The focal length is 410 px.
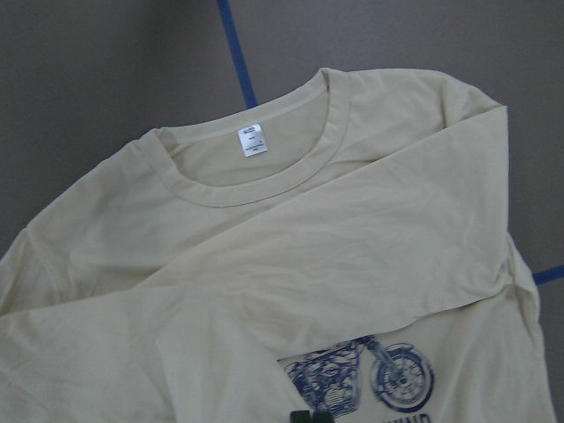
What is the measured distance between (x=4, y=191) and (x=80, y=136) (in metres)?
0.085

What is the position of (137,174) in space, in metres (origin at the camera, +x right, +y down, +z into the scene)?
(-0.129, -0.033, 0.372)

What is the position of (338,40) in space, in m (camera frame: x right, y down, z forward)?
(0.052, -0.157, 0.381)

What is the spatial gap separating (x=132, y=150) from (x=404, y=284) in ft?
0.879

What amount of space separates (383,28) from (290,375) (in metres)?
0.319

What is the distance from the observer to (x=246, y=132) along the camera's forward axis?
0.374 metres

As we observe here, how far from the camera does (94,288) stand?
36.4 cm

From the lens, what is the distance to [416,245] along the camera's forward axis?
36.1 centimetres

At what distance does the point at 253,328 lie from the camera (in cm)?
35.6

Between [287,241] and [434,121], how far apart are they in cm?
17.1

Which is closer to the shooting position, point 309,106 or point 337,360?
point 337,360

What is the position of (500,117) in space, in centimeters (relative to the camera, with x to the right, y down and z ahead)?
(19.4, -8.4, 36.8)

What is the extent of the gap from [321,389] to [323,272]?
3.82 inches

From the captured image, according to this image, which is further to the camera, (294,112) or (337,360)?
(294,112)

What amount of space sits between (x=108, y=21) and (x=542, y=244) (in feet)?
1.451

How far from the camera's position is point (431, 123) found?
1.221ft

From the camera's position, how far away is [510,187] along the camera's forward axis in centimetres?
36.5

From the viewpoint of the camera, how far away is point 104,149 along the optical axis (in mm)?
377

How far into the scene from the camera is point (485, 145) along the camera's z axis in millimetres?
364

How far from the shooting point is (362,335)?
1.133 feet

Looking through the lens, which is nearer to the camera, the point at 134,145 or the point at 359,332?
the point at 359,332
